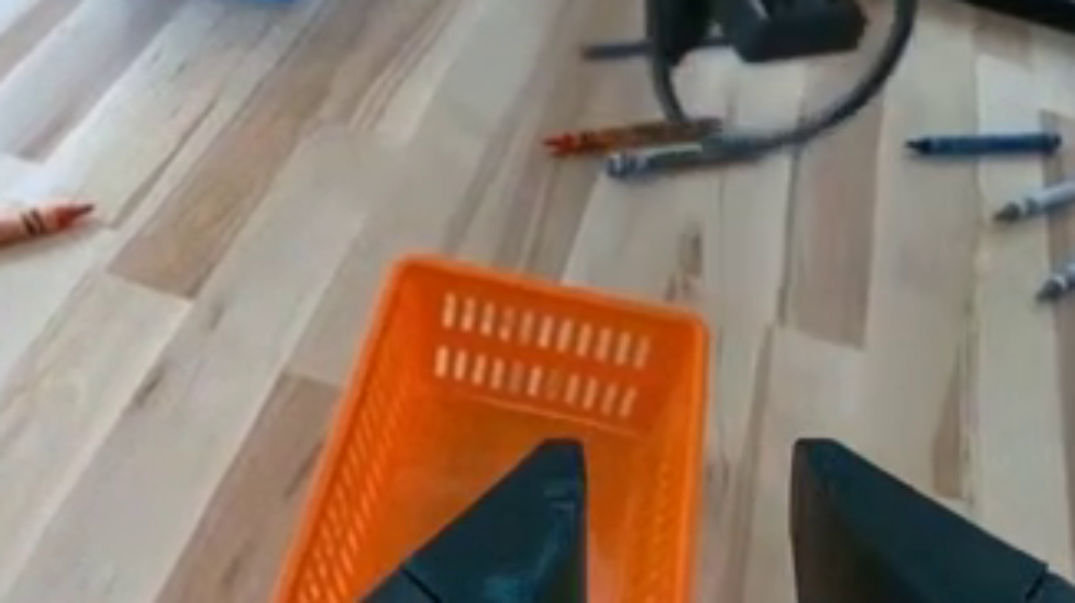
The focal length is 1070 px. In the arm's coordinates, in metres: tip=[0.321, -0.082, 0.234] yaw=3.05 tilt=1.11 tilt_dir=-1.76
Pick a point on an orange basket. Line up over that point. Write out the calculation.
Orange basket: pixel (512, 360)
Where the gripper would land: below the image
Offset right in the image ≈ -0.007 m
Offset up in the image ≈ 0.195 m
Image right, in the arm's axes = (cos(yaw), sin(yaw)) = (cos(3.05), sin(3.05)) = (-0.996, 0.091)
Image up, in the arm's axes = (-sin(yaw), cos(yaw)) = (-0.091, -0.996)
Move = offset right * image right + offset up * image up = -0.007 * (-0.996, 0.091) + 0.195 * (-0.091, -0.996) = (-0.011, -0.195) m
New position = tip + move = (0.321, -0.082) + (-0.011, -0.195) = (0.310, -0.277) m
Distance to move = sqrt((-0.011)^2 + (-0.195)^2) = 0.195 m
Already lined up (within 0.02 m)? 0.195 >= 0.02, so no
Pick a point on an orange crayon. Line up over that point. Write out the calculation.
Orange crayon: pixel (51, 219)
Where the gripper would land: below the image
Offset right in the image ≈ -0.192 m
Offset up in the image ≈ 0.254 m
Image right, in the arm's axes = (cos(yaw), sin(yaw)) = (cos(3.05), sin(3.05)) = (-0.996, 0.091)
Image up, in the arm's axes = (-sin(yaw), cos(yaw)) = (-0.091, -0.996)
Move = offset right * image right + offset up * image up = -0.192 * (-0.996, 0.091) + 0.254 * (-0.091, -0.996) = (0.168, -0.270) m
New position = tip + move = (0.321, -0.082) + (0.168, -0.270) = (0.489, -0.352) m
Distance to move = sqrt(0.168^2 + (-0.270)^2) = 0.318 m
Already lined up (within 0.02 m)? 0.318 >= 0.02, so no
